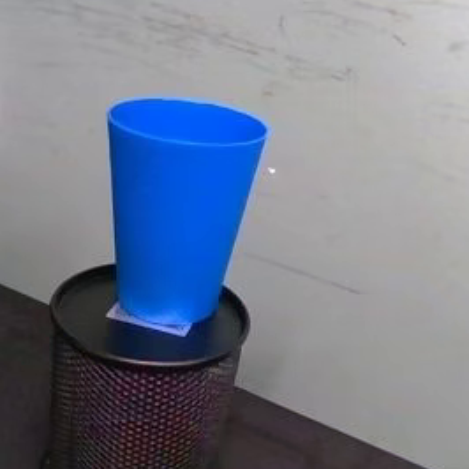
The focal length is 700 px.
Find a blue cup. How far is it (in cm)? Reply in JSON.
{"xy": [184, 156], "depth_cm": 24.5}
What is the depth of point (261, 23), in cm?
59.8
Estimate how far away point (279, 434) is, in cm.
37.9
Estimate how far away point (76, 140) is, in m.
0.75
